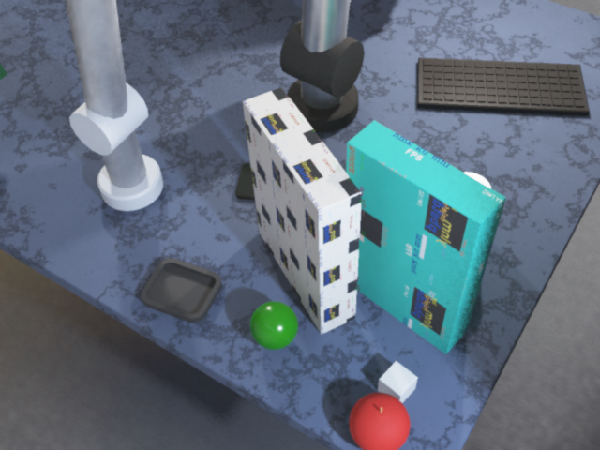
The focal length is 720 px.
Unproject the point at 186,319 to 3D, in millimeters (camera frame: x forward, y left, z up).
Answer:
(1043, 165, -136)

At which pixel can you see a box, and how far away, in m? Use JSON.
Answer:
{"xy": [420, 233], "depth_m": 0.863}

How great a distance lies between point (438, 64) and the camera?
1.36 m

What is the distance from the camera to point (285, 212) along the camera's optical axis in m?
0.94

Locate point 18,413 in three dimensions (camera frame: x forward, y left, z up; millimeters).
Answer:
(1823, 713, -478)

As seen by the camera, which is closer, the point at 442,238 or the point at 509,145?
the point at 442,238

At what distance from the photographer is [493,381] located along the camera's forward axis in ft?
3.20

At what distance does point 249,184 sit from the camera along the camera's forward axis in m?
1.20

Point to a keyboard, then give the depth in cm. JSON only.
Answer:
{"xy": [502, 86], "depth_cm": 131.3}

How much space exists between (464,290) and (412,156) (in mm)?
179

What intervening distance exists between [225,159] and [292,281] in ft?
0.97

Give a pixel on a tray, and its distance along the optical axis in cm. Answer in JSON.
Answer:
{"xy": [182, 290], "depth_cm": 107.9}

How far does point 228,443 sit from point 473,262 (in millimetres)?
1104

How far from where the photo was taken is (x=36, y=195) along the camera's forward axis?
3.971 ft

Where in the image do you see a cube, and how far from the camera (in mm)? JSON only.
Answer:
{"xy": [397, 382], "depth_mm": 940}

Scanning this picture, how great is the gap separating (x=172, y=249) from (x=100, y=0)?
15.98 inches

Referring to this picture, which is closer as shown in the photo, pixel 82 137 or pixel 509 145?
pixel 82 137

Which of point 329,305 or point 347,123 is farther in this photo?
point 347,123

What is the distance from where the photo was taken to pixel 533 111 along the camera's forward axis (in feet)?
4.21

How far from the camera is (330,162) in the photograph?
0.85m

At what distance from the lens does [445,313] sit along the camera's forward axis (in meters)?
0.93
